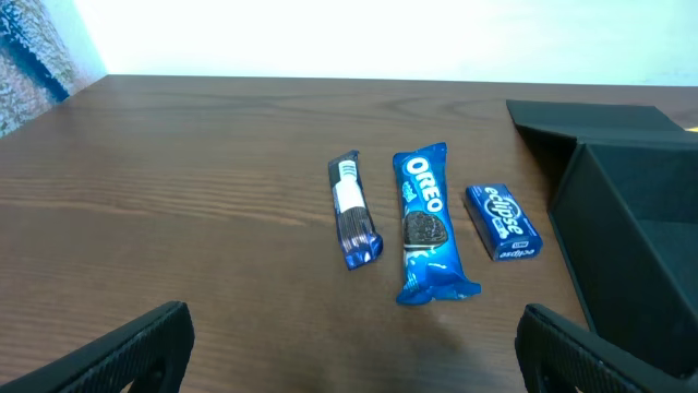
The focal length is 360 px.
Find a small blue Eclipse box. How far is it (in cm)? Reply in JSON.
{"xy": [513, 240], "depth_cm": 28.5}
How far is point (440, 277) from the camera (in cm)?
24.5
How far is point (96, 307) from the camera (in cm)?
27.3
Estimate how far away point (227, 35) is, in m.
0.596
